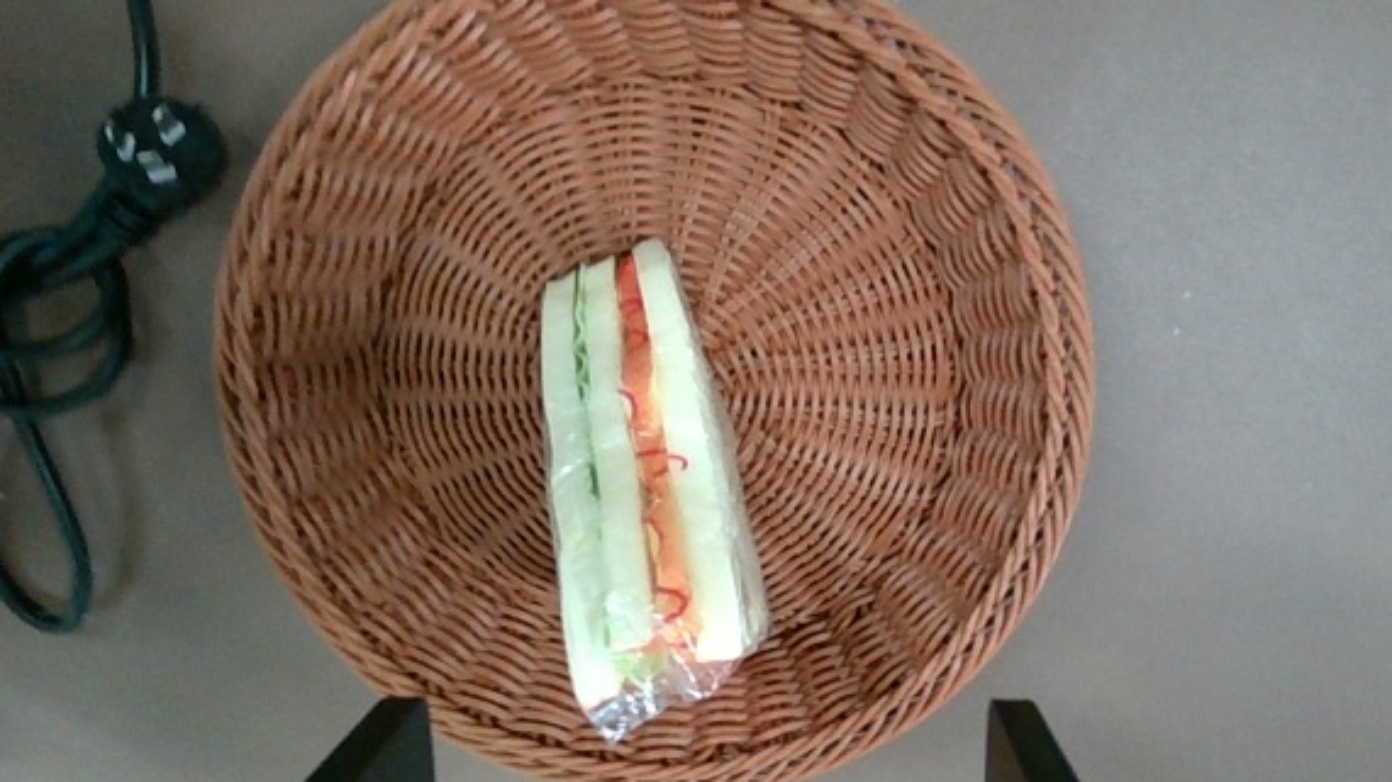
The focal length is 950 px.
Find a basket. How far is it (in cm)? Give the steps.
Location: (588, 93)
Edges: (218, 362), (1090, 362)
Size in pixels = 1090 - 218 = 872 px
True size: about 28.8 cm
Depth = focal length * true size / size in pixels = 950 * 28.8 / 872 = 31.4 cm
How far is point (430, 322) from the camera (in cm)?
34.9
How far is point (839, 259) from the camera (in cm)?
33.6
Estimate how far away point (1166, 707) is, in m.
0.39
